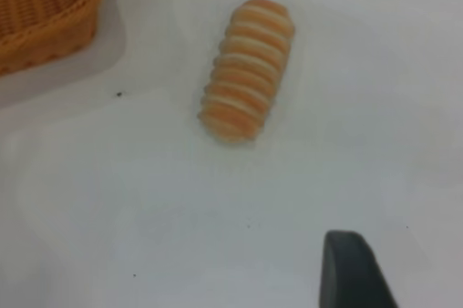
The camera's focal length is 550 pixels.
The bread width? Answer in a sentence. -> It measures about 6 cm.
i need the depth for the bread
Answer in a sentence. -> The camera is 50 cm from the bread.
